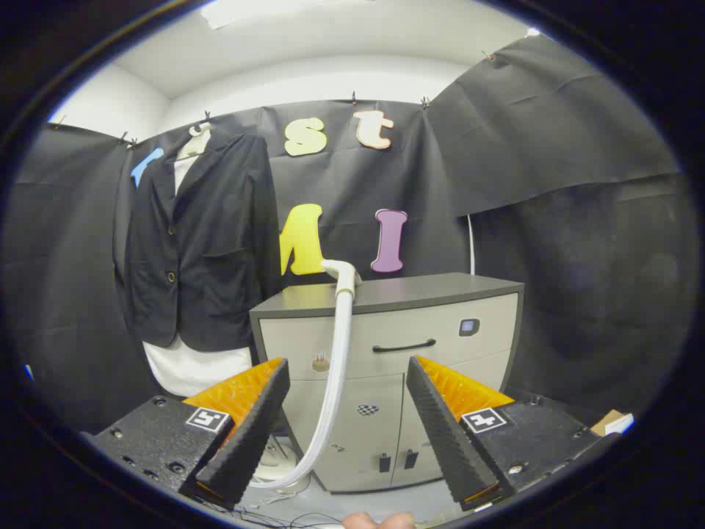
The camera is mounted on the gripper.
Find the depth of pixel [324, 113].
approx. 986 millimetres
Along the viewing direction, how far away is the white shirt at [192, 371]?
approx. 406 millimetres
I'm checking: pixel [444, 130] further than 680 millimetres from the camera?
yes
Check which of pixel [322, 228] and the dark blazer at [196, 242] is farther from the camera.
pixel [322, 228]
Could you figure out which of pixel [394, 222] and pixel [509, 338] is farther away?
pixel [394, 222]
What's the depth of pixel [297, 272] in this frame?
approx. 967 millimetres
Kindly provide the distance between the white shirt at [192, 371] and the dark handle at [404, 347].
approx. 470 millimetres
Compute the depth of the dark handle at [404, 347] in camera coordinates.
approx. 387 millimetres
